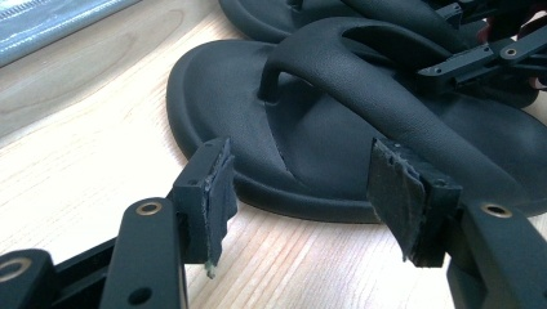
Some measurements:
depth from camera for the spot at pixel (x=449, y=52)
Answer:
7.1 in
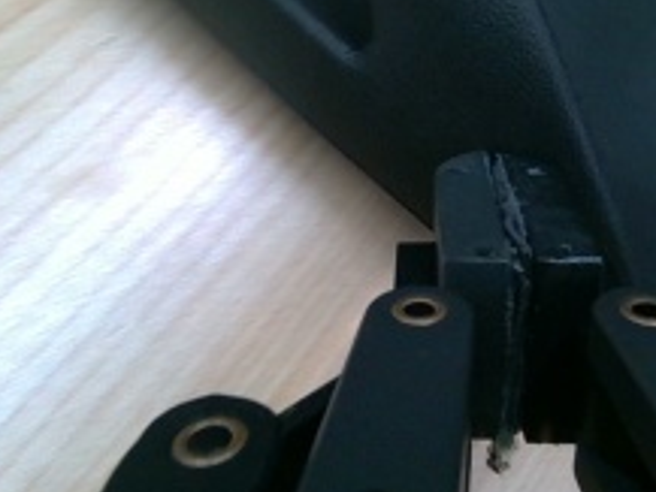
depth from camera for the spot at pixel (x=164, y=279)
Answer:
4.7 in
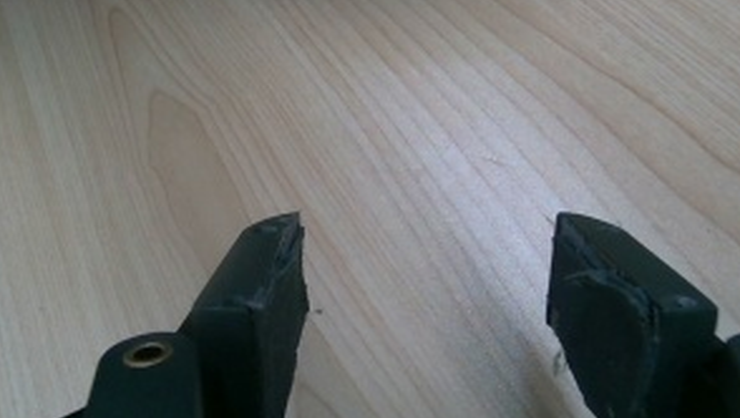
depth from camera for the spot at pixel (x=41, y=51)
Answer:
9.3 in
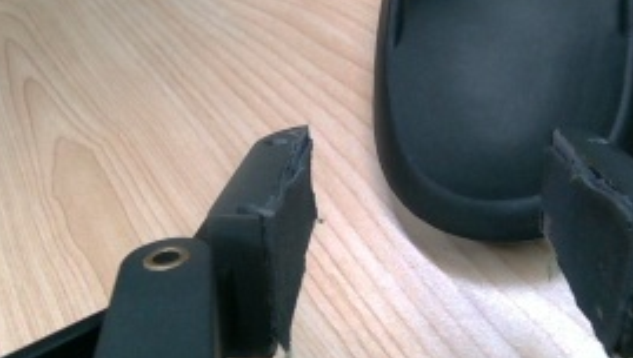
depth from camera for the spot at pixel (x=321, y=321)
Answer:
6.6 in
